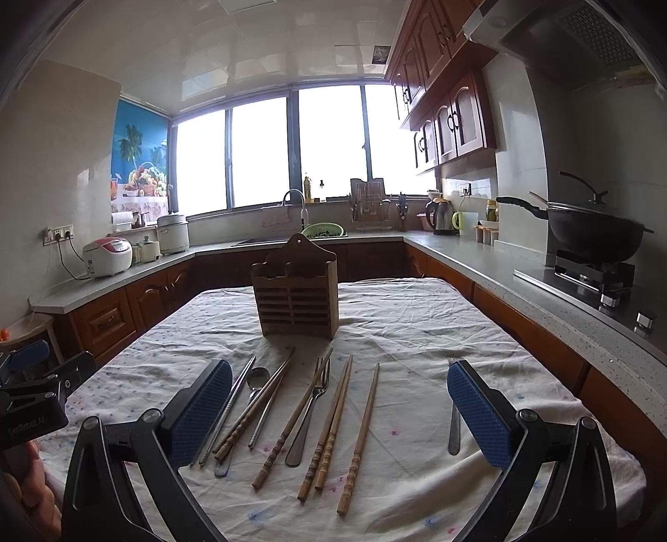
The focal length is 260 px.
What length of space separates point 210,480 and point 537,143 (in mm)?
1131

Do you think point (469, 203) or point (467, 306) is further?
point (469, 203)

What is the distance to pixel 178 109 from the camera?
1.826m

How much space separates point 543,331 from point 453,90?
133.6 centimetres

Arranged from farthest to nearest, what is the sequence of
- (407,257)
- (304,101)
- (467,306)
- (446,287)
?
(304,101) → (407,257) → (446,287) → (467,306)

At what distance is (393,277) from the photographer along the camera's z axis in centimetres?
161.3

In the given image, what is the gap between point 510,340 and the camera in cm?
37.8

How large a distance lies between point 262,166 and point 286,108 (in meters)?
0.642

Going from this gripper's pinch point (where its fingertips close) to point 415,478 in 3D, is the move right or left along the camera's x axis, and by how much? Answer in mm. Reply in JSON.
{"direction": "right", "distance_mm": 67}

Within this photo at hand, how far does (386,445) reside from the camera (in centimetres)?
22.1

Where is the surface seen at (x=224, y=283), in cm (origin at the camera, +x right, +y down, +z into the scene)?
(-79.2, -2.0, 166.0)

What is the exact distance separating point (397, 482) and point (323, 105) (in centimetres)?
262.0

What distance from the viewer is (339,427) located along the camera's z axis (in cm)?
25.1

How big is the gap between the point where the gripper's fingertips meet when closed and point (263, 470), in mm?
165

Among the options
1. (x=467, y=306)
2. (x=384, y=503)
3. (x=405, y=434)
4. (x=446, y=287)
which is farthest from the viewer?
(x=446, y=287)

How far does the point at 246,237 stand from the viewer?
2.129 metres

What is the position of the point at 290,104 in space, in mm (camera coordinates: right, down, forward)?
(-456, -1728, 1960)

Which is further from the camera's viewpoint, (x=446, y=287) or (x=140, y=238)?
(x=140, y=238)

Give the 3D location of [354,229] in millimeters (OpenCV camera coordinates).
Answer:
(130, -453, 2039)

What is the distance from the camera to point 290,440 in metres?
0.234

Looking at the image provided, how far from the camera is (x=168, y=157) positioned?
2.001m

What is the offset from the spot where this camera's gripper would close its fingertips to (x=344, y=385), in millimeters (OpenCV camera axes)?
(6, 94, 193)

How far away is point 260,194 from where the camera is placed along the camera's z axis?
2.238 metres

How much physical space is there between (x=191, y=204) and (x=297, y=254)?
2.399 meters

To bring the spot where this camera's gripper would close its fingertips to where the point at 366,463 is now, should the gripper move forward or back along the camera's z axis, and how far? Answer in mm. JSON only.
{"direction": "forward", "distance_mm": 71}

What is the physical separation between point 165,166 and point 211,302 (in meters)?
2.305

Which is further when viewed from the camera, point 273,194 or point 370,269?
point 273,194
